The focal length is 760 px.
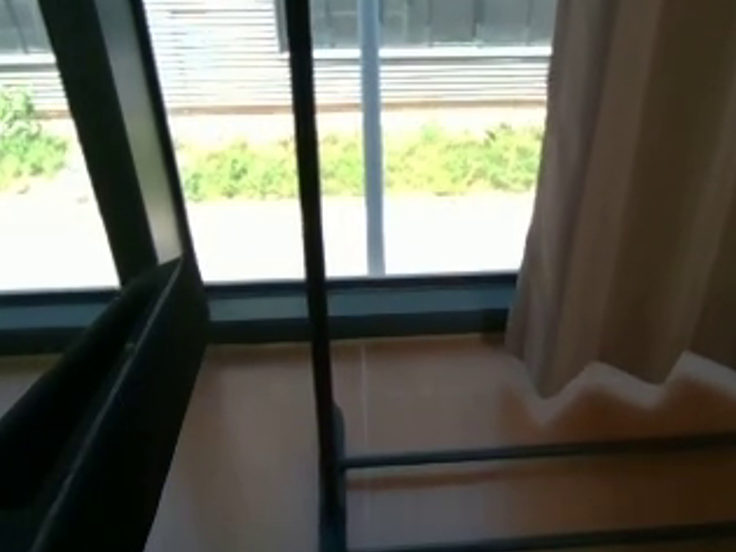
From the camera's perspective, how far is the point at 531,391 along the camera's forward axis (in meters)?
1.404

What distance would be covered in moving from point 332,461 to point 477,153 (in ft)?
1.954

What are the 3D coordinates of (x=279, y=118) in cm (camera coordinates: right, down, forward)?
(-14.2, -25.6, 128.1)

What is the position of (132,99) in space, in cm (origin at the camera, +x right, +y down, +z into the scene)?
(-32.7, -24.6, 111.6)

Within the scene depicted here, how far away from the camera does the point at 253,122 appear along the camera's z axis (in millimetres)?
1285

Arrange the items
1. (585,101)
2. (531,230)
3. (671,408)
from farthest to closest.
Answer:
(671,408), (531,230), (585,101)

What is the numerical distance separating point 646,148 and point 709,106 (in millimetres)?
105

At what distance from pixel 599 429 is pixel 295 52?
0.899 m

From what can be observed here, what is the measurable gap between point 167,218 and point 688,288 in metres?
0.843

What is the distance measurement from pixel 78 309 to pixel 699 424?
45.49 inches

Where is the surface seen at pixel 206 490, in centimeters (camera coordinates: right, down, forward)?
(-26.0, 34.8, 125.6)

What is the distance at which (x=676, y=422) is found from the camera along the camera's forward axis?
1330 mm

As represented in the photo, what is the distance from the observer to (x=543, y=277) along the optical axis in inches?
45.99

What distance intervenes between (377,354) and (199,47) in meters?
0.642

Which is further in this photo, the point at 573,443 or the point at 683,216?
the point at 573,443

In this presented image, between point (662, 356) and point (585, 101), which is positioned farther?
point (662, 356)

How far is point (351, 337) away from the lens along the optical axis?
59.11 inches

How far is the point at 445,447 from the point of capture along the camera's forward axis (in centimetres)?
130.6

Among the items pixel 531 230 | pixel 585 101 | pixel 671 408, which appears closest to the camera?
pixel 585 101

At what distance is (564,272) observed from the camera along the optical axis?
1121 millimetres

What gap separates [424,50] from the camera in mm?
1216

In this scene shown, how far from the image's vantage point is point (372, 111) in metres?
1.278

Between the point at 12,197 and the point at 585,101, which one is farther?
the point at 12,197
